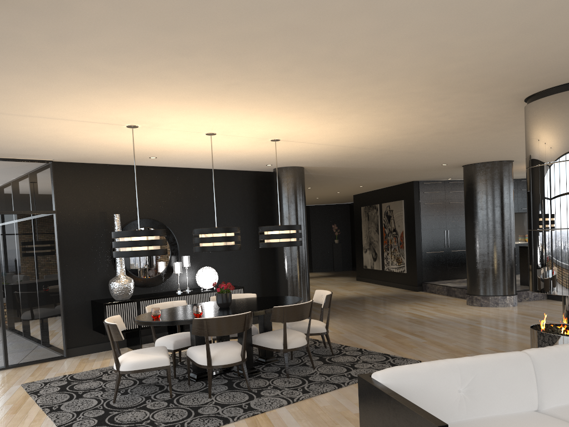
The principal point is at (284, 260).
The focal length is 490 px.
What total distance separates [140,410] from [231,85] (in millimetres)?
2965

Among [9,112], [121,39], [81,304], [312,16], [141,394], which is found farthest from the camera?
[81,304]

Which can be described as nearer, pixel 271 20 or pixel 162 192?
pixel 271 20

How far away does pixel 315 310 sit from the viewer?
1001 centimetres

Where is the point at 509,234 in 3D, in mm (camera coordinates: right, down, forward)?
(4206, -490, 9179)

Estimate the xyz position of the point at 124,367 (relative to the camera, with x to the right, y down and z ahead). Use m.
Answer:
(-1.55, 1.04, 4.75)

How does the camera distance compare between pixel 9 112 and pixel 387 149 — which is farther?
pixel 387 149

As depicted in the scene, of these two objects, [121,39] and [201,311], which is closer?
[121,39]

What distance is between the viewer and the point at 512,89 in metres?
4.34

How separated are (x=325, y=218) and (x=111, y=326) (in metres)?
15.8

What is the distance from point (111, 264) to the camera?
7.24 meters

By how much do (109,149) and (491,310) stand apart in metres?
6.99

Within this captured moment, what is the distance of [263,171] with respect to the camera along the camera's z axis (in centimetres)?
888

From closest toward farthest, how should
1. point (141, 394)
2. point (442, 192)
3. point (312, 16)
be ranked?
point (312, 16) < point (141, 394) < point (442, 192)

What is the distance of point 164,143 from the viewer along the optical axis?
594 cm

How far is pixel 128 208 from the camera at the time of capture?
7.38 meters

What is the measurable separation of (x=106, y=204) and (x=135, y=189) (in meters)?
0.50

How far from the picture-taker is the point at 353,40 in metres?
3.04

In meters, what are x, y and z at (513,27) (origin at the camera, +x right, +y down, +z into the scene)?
(1.38, -1.41, 2.97)

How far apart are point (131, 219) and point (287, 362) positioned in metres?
3.59

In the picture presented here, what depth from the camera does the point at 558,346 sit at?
298 cm

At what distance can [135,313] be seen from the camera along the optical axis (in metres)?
6.86

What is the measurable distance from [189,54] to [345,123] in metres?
2.57
